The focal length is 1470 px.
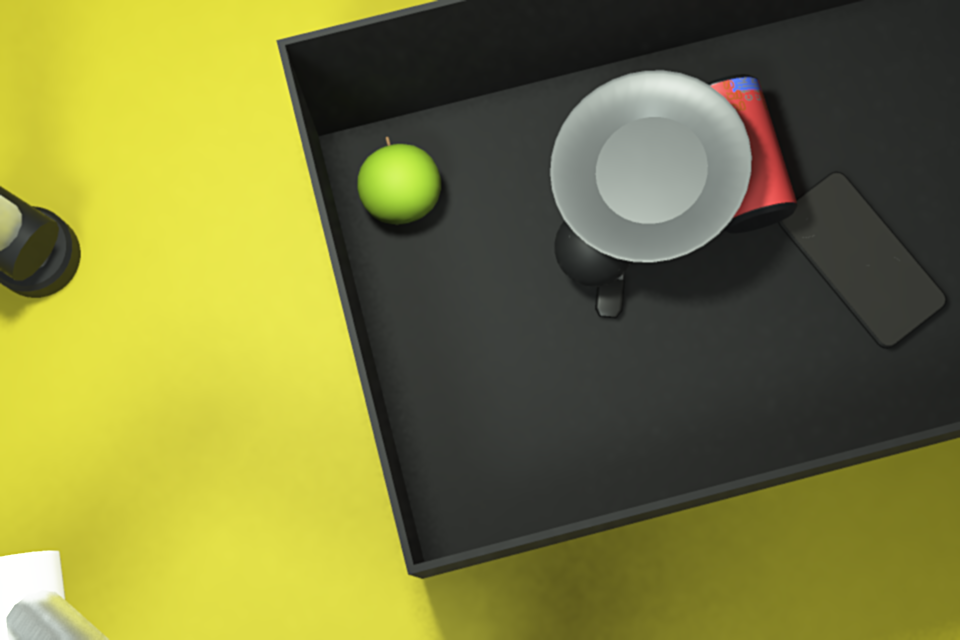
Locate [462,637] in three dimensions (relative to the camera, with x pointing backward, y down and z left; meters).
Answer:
(-1.212, 0.262, 0.014)

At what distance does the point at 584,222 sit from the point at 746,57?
23.7cm

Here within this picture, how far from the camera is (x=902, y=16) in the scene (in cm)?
130.8

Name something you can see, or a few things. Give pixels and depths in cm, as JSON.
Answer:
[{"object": "phone", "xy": [863, 260], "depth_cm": 125.8}]

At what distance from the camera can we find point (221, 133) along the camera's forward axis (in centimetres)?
129.5

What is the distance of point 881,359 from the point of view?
4.101 ft

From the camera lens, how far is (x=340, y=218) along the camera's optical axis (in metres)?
1.276

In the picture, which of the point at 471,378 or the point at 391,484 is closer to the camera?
the point at 391,484

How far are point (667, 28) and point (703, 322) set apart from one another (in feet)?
0.830

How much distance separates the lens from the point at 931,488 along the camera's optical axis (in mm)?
1232

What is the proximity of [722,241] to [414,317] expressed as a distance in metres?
0.274

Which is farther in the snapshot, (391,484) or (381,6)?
(381,6)

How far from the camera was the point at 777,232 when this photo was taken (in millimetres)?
1272

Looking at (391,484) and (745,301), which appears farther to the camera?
(745,301)

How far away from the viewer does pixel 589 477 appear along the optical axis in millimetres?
1233

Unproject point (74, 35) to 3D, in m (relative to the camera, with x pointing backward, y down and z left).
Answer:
(-1.313, -0.255, 0.363)

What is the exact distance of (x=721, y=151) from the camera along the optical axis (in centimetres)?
119.2

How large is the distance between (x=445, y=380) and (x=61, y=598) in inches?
18.31
